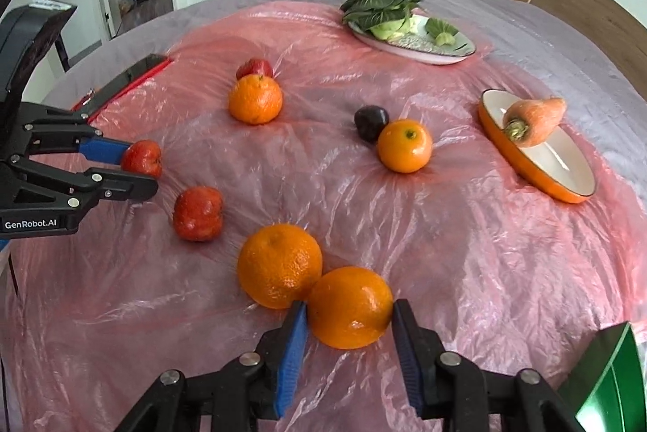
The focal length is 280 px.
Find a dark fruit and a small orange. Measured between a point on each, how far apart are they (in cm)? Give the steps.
Dark fruit: at (370, 118), depth ≈ 19.3 cm
Small orange: at (350, 302), depth ≈ 10.8 cm
Difference in the image plane ≈ 11.5 cm
Depth difference = 19.3 - 10.8 = 8.5 cm
Straight-line distance = √(difference in the image plane² + depth difference²) = √(11.5² + 8.5²) = 14.3 cm
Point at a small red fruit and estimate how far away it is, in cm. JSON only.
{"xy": [199, 207], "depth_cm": 13.7}
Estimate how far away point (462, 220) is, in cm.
16.0
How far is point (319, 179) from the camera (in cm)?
17.5
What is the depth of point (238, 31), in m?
0.240
